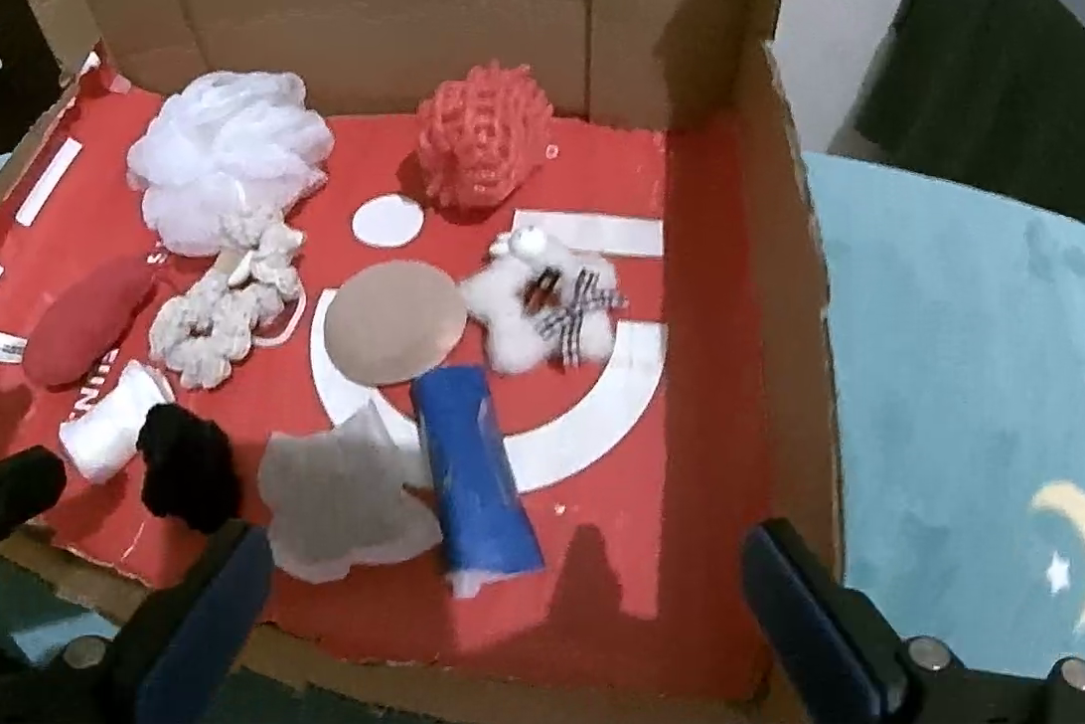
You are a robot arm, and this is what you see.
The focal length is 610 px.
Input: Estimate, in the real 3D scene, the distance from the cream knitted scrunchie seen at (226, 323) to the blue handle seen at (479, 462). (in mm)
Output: 107 mm
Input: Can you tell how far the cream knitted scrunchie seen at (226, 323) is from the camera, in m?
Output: 0.208 m
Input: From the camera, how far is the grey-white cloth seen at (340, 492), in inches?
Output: 7.4 in
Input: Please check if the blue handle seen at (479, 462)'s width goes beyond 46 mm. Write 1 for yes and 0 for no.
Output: 0
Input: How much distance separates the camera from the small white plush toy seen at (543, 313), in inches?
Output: 8.6 in
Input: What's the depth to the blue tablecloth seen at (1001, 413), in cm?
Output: 19.7 cm
